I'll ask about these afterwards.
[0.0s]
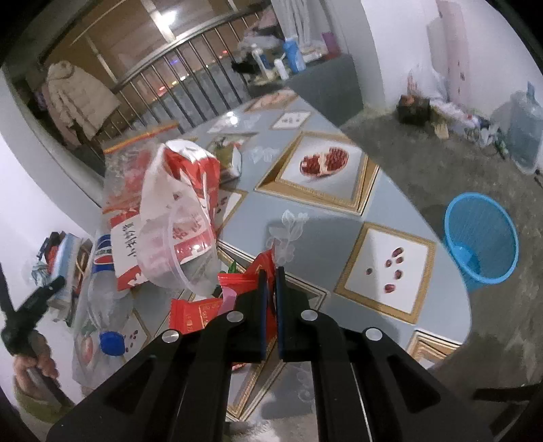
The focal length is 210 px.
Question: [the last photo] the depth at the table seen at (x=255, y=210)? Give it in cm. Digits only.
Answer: 23.6

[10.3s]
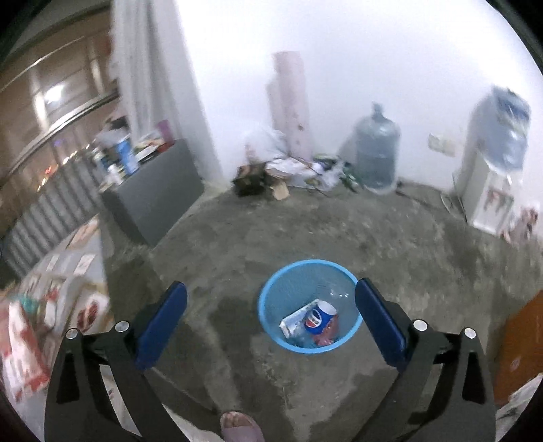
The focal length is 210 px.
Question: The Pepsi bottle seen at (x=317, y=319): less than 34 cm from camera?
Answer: No

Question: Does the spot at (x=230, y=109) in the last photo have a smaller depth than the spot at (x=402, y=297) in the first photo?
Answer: No

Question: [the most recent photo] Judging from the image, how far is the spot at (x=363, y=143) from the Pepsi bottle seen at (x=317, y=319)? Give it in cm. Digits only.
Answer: 91.5

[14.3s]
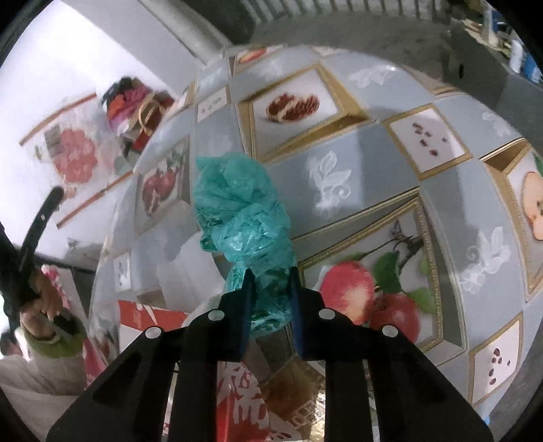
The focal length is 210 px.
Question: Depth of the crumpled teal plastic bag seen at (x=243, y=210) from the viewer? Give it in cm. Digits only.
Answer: 11.7

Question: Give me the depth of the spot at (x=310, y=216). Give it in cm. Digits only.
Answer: 16.8

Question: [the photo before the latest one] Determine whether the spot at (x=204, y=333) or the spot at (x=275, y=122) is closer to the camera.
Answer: spot at (x=204, y=333)

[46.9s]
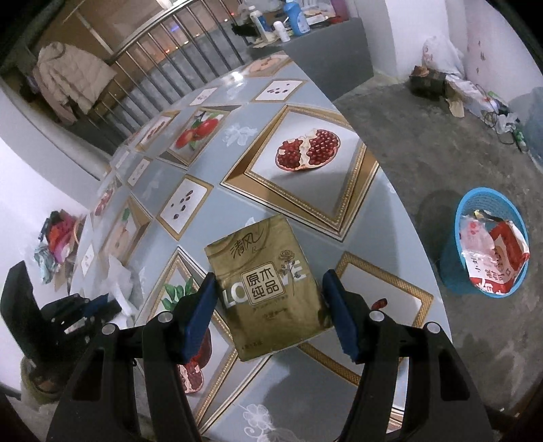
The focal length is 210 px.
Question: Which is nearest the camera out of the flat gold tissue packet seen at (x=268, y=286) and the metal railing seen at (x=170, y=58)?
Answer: flat gold tissue packet

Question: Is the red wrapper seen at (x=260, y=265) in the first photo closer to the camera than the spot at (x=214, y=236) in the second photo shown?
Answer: Yes

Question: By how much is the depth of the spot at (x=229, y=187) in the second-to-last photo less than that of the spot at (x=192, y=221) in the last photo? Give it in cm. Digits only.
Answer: 8.3

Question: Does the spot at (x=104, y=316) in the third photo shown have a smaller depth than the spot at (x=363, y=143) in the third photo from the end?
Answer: Yes

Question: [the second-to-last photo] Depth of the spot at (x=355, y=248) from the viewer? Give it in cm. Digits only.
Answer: 14.5

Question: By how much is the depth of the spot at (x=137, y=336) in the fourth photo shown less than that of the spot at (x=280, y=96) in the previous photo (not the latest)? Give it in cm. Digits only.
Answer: 15.9

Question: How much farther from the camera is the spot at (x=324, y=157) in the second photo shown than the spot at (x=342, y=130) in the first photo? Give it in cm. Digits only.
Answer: 25.5

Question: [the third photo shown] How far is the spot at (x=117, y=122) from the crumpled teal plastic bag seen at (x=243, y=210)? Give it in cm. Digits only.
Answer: 127.3

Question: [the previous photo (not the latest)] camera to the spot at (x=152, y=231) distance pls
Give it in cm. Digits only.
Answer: 25.6

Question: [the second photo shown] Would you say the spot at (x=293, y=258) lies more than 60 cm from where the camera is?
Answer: Yes

